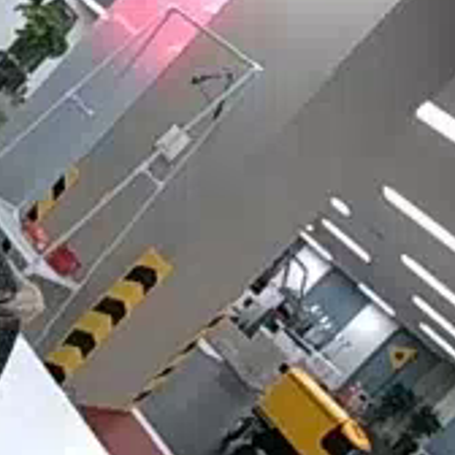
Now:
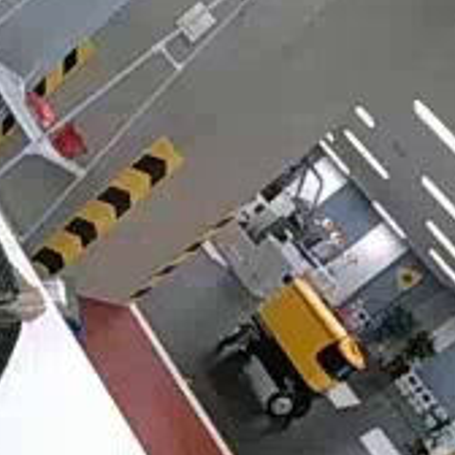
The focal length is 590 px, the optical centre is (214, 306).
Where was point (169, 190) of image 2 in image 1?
[160, 296]
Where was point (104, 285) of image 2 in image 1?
[105, 392]
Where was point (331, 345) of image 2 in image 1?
[334, 430]
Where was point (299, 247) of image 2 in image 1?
[291, 336]
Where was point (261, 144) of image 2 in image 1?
[244, 244]
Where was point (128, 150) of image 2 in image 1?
[119, 262]
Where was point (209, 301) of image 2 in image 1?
[211, 398]
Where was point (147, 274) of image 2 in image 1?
[147, 378]
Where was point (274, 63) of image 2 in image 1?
[248, 172]
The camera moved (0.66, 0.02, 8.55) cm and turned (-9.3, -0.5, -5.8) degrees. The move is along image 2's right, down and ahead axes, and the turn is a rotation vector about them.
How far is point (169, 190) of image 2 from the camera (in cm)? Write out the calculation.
Match in image 1: (160, 296)
Lens distortion: small
Without the rotation = (160, 296) rotated by (9.3, 0.5, 5.8) degrees = (171, 194)
Shift in y = 194 - 190 = 4 px, too small to triangulate
Depth ~ 242.3 cm
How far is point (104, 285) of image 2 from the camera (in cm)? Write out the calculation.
Match in image 1: (105, 392)
Lens distortion: small
Without the rotation = (105, 392) rotated by (9.3, 0.5, 5.8) degrees = (108, 285)
Shift in x = 108 - 104 = 4 px, too small to triangulate
Depth ~ 278.2 cm
